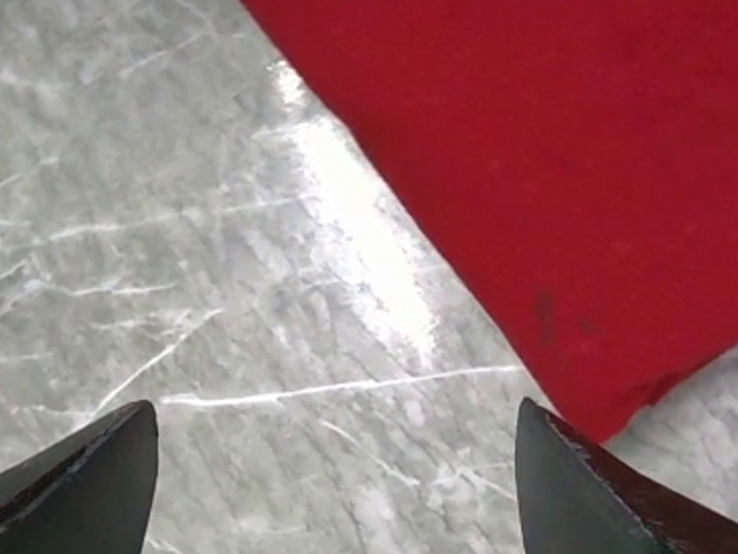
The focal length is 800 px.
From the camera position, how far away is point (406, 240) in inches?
11.86

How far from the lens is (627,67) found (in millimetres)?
272

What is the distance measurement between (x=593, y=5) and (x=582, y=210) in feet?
0.233

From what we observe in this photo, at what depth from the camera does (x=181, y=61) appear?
13.73 inches

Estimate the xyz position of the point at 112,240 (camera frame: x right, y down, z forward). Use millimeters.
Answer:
(-115, -16, 357)

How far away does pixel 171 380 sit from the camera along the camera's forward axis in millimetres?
339

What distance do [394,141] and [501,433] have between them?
11.2 cm

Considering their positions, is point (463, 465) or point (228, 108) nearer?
point (463, 465)

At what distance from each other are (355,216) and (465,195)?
0.048m

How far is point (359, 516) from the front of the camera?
0.300 metres

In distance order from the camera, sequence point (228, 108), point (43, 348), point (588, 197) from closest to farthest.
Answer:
point (588, 197) → point (228, 108) → point (43, 348)

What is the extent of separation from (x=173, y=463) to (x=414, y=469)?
10.9 cm

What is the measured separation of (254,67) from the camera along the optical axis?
33.4cm

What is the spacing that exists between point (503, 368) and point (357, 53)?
0.129 metres

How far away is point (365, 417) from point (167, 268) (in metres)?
0.111

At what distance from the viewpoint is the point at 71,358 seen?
0.361 m

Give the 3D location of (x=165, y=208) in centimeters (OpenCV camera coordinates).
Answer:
(-8.8, -2.9, 34.7)

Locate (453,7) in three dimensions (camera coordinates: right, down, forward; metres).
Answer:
(0.031, -0.098, 0.297)

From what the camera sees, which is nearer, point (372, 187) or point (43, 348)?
point (372, 187)

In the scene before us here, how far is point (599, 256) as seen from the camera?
26.3 centimetres

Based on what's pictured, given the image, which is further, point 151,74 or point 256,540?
point 151,74

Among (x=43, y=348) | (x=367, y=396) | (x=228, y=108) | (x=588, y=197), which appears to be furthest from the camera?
(x=43, y=348)

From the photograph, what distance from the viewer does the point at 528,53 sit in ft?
0.936
